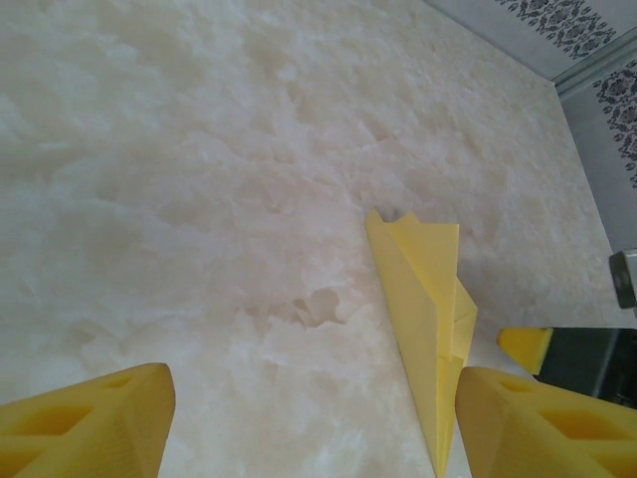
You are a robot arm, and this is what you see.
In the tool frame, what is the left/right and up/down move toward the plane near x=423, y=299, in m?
0.080 to the right; 0.093 down

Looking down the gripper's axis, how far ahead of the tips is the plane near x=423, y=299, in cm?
17.3

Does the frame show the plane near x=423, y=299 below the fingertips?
no

